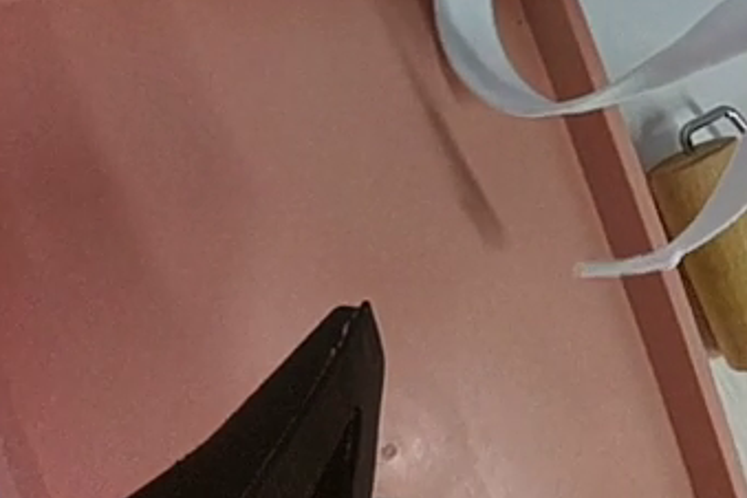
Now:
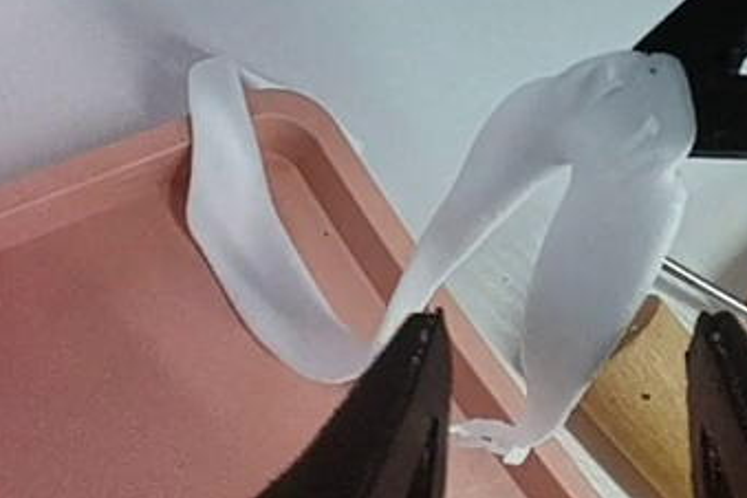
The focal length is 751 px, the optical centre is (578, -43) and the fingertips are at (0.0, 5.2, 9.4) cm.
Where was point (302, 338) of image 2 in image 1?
[495, 85]
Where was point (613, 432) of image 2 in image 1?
[694, 266]
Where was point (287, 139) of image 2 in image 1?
out of view
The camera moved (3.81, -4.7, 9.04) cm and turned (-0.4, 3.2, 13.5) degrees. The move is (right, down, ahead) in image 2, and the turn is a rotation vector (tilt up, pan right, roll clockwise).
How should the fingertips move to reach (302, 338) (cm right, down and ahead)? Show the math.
Match in image 1: (495, 85)
Lens distortion: too large to triangulate
Depth ≈ 16.6 cm
Right of the camera ≈ -7.0 cm
Down from the camera ≈ 9.7 cm
Offset = (right, down, depth) - fingertips = (-7.0, 9.7, 16.6) - (0.0, 5.2, 9.4) = (-7.0, 4.5, 7.2) cm
Between the fingers? no
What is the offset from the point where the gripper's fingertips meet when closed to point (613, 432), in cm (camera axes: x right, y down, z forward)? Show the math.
Match in image 1: (694, 266)
Lens distortion: too large to triangulate
Depth ≈ 19.0 cm
Right of the camera ≈ 1.0 cm
Down from the camera ≈ 13.9 cm
Offset = (right, down, depth) - fingertips = (1.0, 13.9, 19.0) - (0.0, 5.2, 9.4) = (1.0, 8.7, 9.6) cm
Between the fingers? no
